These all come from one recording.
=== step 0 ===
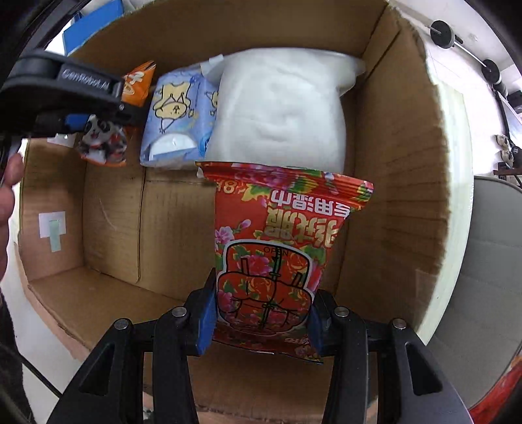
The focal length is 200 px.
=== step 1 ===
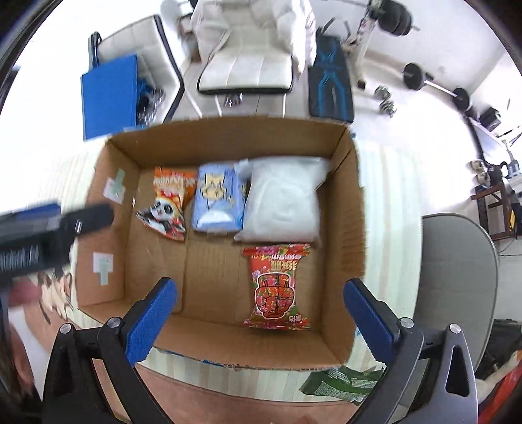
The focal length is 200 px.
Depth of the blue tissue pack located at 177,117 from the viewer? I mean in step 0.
13.7 centimetres
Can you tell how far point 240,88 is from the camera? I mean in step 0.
12.2 centimetres
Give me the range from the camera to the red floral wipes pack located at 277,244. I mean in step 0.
7.7 centimetres
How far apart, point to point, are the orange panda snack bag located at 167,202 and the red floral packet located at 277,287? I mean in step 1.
18.6 centimetres
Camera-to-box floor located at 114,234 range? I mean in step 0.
19.2 centimetres
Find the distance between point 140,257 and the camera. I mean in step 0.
19.2 centimetres
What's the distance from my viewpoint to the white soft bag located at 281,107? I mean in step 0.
12.2 centimetres
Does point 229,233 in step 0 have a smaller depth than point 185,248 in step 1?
yes
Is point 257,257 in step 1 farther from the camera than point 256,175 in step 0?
yes
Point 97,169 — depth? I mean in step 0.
18.3 centimetres
